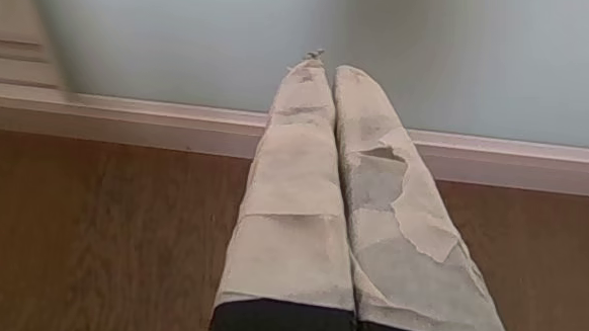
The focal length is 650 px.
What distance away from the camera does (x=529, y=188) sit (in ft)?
2.822

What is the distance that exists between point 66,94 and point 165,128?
129 mm

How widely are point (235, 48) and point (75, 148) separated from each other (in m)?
0.286

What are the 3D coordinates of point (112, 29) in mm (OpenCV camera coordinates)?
(-195, -146, 681)

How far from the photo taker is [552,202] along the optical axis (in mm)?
858

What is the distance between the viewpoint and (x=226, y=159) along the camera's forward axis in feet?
2.763

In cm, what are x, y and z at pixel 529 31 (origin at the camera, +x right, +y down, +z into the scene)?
(22.5, -13.0, 62.8)

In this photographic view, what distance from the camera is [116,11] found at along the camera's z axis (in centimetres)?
65.5

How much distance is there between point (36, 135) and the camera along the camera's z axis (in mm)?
843

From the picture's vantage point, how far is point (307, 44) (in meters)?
0.672

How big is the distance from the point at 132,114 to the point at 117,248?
162 millimetres

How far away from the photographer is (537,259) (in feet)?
2.697

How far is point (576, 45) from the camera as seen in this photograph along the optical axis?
63.8 cm

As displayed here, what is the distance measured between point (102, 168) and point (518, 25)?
0.521 meters

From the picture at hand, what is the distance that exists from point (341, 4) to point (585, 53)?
24.8 centimetres

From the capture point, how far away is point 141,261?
2.537 ft

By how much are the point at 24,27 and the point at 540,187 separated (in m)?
0.704

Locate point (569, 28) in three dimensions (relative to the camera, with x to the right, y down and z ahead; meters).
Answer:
(0.259, -0.131, 0.620)
